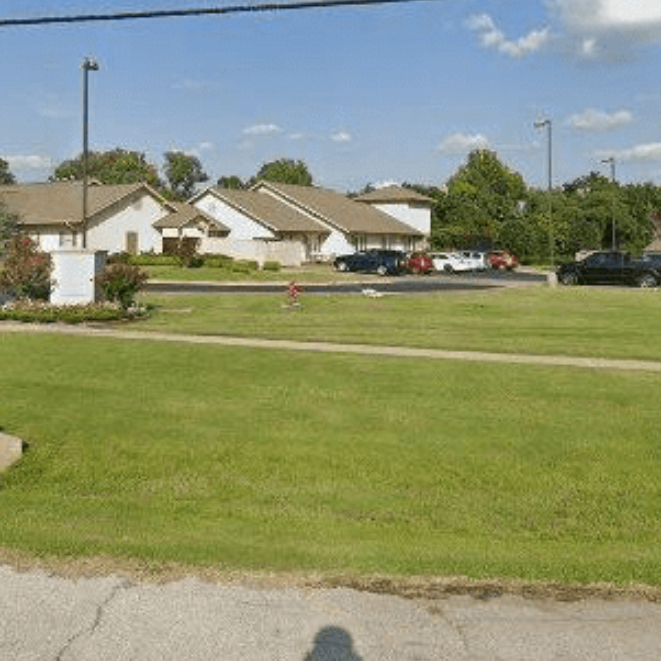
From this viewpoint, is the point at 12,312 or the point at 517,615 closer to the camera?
the point at 517,615

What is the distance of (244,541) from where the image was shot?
6.80m

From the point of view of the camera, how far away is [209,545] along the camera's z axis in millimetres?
6652

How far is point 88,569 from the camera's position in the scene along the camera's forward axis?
610 centimetres

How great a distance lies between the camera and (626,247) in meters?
63.9

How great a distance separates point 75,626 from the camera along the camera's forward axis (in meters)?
5.23

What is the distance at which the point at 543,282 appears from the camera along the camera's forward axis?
42.1m

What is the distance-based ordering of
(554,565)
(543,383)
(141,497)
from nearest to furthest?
(554,565)
(141,497)
(543,383)

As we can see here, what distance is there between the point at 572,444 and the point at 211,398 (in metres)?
5.12

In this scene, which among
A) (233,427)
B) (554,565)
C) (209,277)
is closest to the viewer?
(554,565)

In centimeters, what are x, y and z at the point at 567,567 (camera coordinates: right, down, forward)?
(184, 182, 641)

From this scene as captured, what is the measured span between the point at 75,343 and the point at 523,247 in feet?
176

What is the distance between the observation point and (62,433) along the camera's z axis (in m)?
10.00

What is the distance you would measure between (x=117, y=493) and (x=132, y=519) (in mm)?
990

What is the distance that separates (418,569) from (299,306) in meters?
19.8

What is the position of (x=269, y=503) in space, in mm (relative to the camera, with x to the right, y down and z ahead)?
(-630, 1709, 7989)

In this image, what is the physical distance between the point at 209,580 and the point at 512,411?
257 inches

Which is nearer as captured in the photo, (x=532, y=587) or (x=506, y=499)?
(x=532, y=587)

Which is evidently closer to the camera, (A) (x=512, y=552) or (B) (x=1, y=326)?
(A) (x=512, y=552)

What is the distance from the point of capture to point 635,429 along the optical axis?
10.7 metres

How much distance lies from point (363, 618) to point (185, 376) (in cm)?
830

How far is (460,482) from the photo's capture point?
883 centimetres

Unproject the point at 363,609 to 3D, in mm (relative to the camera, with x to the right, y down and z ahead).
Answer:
(214, 1900, 5623)
